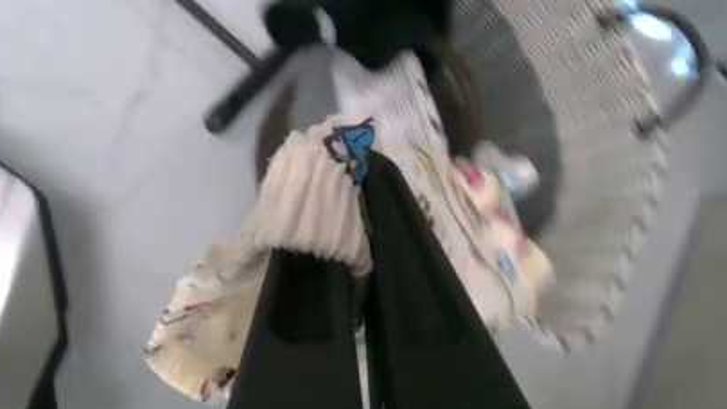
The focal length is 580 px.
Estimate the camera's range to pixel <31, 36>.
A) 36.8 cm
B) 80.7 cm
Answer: B
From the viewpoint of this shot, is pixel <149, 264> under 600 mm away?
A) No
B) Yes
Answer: A
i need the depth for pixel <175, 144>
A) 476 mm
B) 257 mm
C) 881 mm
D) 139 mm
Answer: C
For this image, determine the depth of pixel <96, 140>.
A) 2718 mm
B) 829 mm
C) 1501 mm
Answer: B
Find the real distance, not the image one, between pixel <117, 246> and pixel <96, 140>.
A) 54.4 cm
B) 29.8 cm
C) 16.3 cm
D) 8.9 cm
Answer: C
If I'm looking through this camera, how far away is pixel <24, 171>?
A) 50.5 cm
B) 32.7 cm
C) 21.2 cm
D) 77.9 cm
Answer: D
